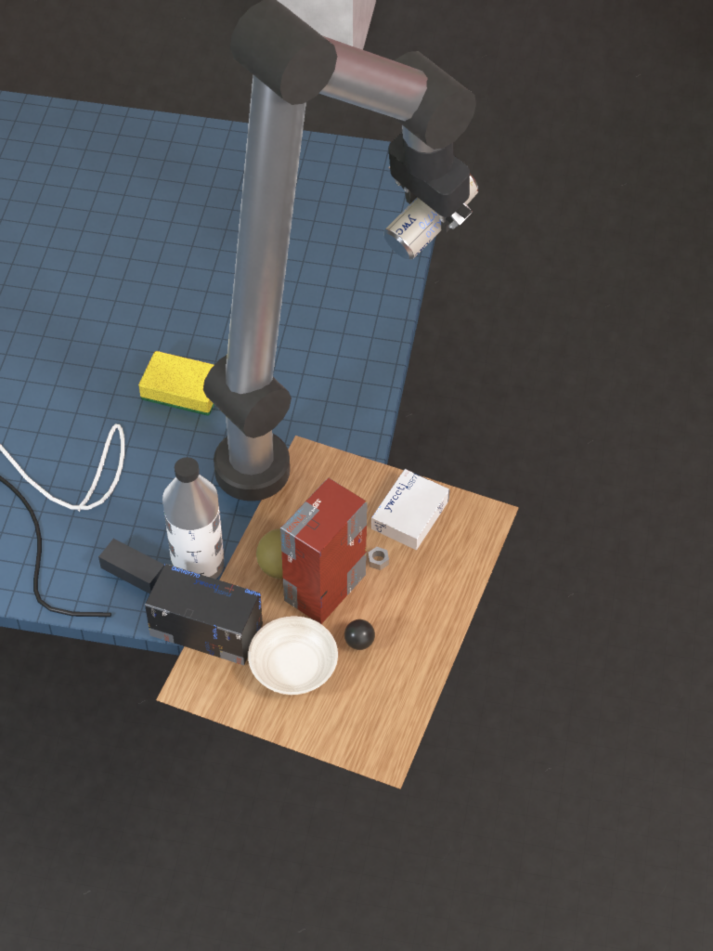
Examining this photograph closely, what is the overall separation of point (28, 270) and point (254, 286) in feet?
2.17

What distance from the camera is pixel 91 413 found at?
2.50 meters

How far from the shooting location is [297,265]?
267.3cm

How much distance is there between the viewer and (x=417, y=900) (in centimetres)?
271.3

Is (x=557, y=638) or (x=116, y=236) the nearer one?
(x=116, y=236)

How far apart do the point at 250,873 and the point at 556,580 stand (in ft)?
2.44

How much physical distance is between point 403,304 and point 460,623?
1.829 feet

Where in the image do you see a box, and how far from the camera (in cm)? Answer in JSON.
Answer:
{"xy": [410, 509], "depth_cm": 237.5}

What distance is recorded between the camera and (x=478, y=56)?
12.635ft

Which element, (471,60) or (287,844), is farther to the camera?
(471,60)

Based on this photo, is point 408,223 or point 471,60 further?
point 471,60

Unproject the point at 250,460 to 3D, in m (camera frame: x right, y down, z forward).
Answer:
(-0.143, -0.021, 2.371)

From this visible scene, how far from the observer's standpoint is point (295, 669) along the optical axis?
7.404 ft

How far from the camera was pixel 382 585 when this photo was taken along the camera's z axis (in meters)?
2.34

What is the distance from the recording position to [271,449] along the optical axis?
7.835 ft

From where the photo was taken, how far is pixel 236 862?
274.8 cm

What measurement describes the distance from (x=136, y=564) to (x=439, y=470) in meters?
0.98

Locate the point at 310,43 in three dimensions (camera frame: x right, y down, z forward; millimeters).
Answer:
(-48, -455, 1860)
